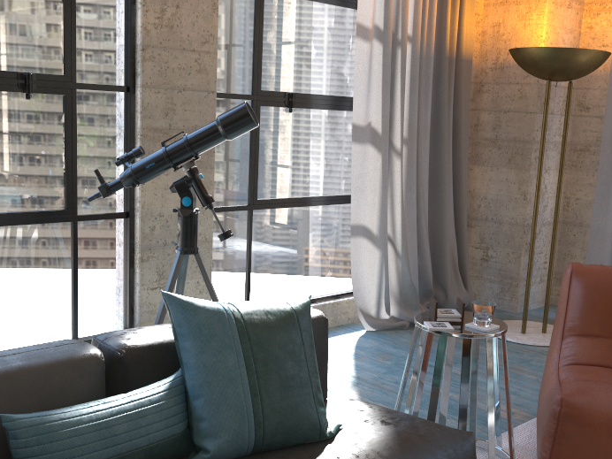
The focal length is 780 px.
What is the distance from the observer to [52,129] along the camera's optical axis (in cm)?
370

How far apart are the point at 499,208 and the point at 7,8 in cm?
360

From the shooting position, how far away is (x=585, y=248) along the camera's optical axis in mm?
5804

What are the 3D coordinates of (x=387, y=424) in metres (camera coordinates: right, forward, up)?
(0.27, 2.53, -0.64)

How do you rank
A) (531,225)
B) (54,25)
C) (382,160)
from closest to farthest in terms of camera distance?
(54,25), (382,160), (531,225)

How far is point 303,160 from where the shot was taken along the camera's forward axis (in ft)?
15.8

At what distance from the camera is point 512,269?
5.68 meters

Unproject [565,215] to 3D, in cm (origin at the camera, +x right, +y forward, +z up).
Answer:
(198, 590, 11)

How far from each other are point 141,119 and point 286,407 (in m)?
2.09

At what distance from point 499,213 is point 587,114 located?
3.20 feet

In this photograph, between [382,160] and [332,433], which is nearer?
[332,433]

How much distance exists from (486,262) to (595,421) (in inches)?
118

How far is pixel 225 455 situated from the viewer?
2.17 m

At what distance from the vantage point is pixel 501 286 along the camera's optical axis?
5759 millimetres

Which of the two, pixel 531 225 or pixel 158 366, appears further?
pixel 531 225

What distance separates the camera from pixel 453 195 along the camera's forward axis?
5468 mm

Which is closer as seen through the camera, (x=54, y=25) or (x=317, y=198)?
(x=54, y=25)

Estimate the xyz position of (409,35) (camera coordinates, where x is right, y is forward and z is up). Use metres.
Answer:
(0.65, 4.99, 1.23)

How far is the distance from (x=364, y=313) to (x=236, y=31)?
1.93m

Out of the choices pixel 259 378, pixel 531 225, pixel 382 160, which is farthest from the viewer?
pixel 531 225

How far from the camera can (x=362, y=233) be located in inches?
196

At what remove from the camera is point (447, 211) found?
17.2 ft

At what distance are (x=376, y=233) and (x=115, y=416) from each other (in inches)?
122
